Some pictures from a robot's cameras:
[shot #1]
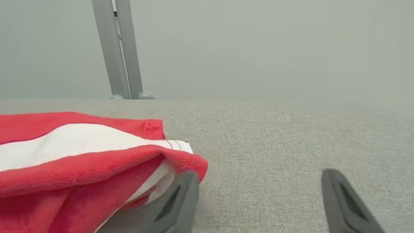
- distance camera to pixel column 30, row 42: 29.6 inches
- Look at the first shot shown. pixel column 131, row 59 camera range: 30.4 inches
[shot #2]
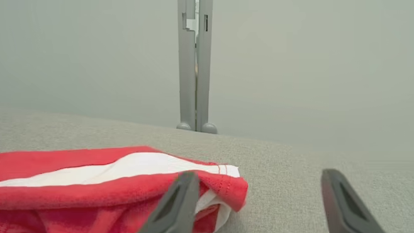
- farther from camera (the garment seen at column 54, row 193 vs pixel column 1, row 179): pixel column 1, row 179
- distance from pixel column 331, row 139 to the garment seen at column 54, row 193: 27.7 inches
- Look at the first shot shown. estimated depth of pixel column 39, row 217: 7.3 inches
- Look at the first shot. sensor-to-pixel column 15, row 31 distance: 29.2 inches
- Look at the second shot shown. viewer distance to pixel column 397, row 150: 29.0 inches
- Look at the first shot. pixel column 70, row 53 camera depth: 29.9 inches
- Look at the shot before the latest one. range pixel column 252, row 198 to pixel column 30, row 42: 27.2 inches
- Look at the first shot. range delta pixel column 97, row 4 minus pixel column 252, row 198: 17.9 inches
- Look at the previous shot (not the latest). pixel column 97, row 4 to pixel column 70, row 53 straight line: 5.1 inches
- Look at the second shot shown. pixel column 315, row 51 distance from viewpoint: 27.8 inches
